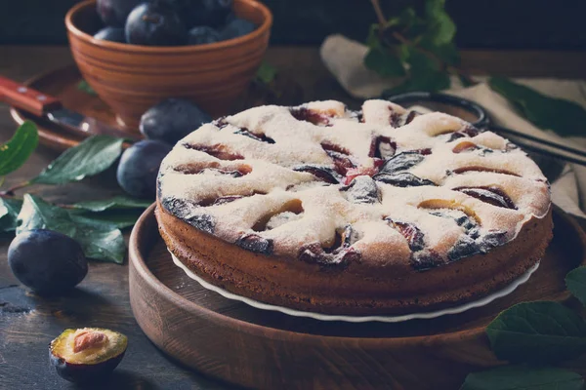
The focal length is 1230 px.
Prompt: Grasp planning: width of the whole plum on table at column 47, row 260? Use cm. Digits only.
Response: 4.8

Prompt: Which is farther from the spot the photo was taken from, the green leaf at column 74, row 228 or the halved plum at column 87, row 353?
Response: green leaf

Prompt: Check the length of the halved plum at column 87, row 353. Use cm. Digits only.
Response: 4.2

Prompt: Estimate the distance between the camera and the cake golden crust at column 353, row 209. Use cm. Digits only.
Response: 66.6

